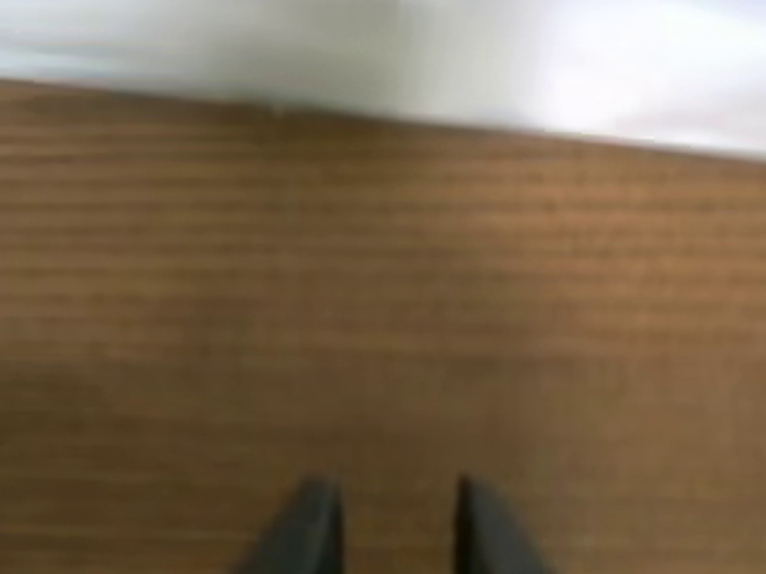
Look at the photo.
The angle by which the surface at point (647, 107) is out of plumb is 4 degrees.
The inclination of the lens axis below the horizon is 66 degrees.
